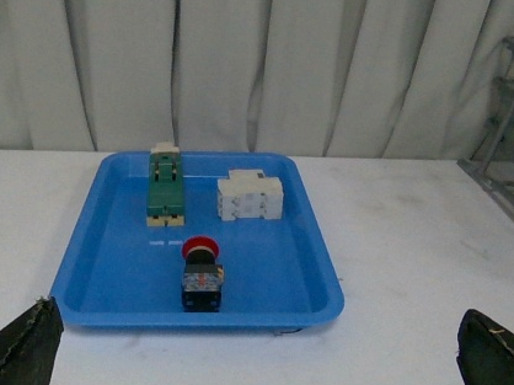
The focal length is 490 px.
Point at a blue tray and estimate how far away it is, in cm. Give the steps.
Position in the image: (122, 267)
Endpoints: (71, 239), (323, 241)
Size in pixels = √((323 − 71)² + (241 − 239)²) = 252 px
Real size ≈ 26.4 cm
Depth = focal length × real size ÷ size in pixels = 490 × 26.4 ÷ 252 = 51.3 cm
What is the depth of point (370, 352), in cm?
43.2
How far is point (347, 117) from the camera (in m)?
0.706
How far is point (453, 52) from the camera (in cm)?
64.1
